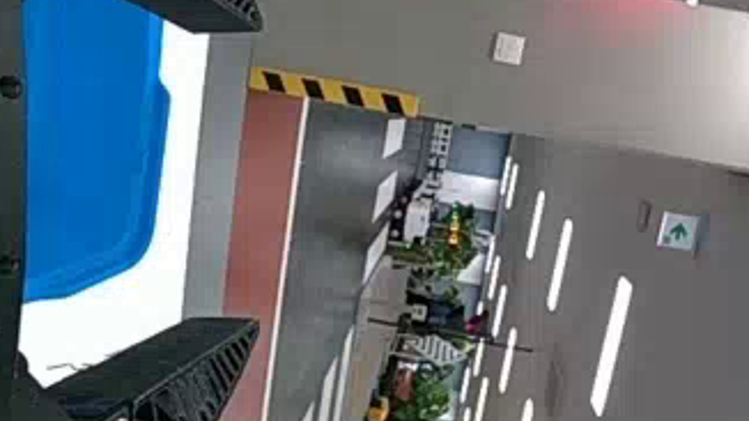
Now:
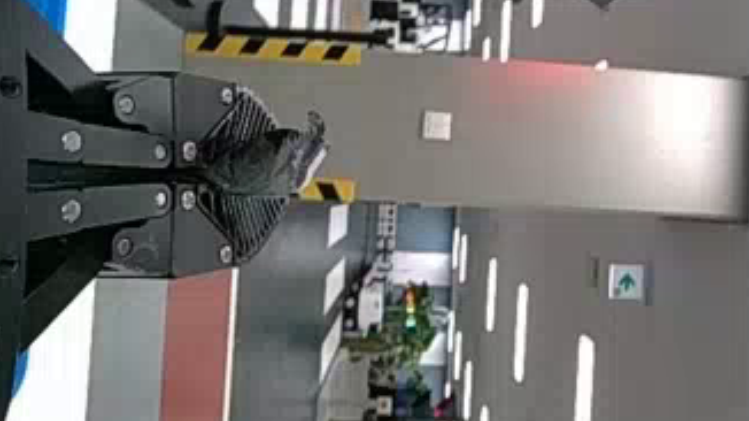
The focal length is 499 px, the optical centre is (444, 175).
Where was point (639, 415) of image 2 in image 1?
[668, 359]
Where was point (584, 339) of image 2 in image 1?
[623, 281]
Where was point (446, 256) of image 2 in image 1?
[495, 182]
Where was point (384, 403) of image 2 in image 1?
[420, 310]
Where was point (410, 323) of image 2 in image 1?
[452, 241]
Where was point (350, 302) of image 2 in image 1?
[398, 213]
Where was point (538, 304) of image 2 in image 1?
[581, 241]
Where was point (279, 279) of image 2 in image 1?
[335, 183]
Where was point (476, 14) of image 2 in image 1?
out of view
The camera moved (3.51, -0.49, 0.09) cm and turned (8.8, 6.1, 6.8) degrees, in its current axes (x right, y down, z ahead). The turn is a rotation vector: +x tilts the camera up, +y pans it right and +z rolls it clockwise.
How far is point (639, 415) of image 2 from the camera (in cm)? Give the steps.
Match in image 1: (668, 359)
Lens distortion: small
With the camera's turn undone = (668, 359) rotated by (-8.8, -6.1, -6.8) degrees = (644, 415)
Parallax in x = 644 - 639 = 5 px, too small to triangulate
Depth by eye ~ 333.9 cm
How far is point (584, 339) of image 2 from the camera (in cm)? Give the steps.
Match in image 1: (623, 281)
Lens distortion: small
With the camera's turn undone = (623, 281) rotated by (-8.8, -6.1, -6.8) degrees = (587, 340)
Parallax in x = 587 - 584 = 3 px, too small to triangulate
Depth by eye ~ 437.0 cm
